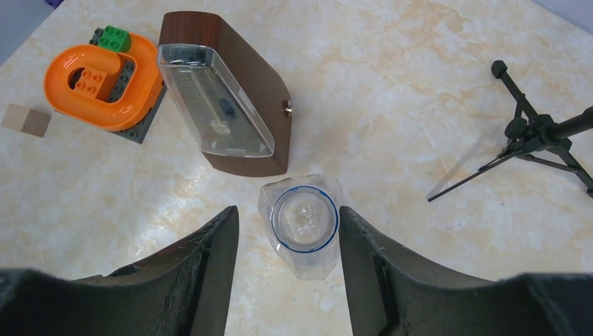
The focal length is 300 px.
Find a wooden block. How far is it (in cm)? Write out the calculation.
Location: (23, 119)
Endpoints: (22, 131), (29, 108)
Apparent span = sqrt((29 - 22)^2 + (131 - 108)^2) = 24 px
Real span ≈ 2.9 cm
Distance from the camera = focal length * real span / apparent span = 300 * 2.9 / 24 = 36.2 cm
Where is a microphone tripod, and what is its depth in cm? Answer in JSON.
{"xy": [536, 134], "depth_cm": 28.4}
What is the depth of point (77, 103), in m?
0.370
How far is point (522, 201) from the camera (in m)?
0.341
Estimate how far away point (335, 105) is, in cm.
37.7
